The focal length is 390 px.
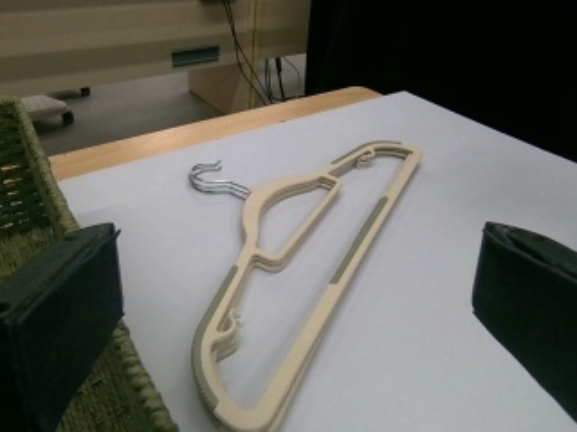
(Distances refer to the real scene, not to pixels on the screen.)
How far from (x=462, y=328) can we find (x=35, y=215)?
1.214 ft

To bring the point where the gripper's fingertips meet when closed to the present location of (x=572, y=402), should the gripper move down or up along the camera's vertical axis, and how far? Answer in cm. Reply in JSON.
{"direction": "down", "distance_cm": 2.6}

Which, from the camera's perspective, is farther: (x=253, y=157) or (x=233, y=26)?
(x=233, y=26)

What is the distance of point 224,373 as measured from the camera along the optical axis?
25.8 centimetres

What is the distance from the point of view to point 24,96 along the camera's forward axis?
4.030ft

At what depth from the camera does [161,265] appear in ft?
1.07

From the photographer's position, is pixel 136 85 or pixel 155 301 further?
pixel 136 85

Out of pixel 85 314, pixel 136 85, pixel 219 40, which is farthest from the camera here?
pixel 136 85

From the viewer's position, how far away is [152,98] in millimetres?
2066

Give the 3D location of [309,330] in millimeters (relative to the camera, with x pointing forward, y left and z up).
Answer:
(285, -14, -83)

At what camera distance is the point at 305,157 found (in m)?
0.50

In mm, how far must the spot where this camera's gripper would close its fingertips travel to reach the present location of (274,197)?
308

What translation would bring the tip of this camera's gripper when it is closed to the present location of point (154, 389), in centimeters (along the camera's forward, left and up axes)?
(1.3, 4.5, -5.0)

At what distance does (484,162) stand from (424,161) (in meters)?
0.08

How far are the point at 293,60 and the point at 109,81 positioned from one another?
1166mm

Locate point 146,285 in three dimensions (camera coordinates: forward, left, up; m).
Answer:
(0.308, 0.115, -0.056)

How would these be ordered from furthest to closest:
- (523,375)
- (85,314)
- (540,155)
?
(540,155)
(523,375)
(85,314)

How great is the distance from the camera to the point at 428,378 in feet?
0.90

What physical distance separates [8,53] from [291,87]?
4.369 ft

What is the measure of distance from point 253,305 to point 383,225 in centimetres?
17.0

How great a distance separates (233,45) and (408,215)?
1.46 metres

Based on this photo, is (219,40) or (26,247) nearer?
(26,247)

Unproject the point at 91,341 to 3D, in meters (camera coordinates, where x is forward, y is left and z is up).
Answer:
(0.074, 0.039, -0.025)

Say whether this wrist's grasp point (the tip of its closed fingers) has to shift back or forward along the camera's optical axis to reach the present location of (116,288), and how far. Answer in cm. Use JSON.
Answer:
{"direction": "back", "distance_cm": 3.0}

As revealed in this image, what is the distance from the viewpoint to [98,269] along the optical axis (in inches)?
3.04

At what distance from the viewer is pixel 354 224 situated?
0.41m

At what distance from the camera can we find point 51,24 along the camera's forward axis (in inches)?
46.21
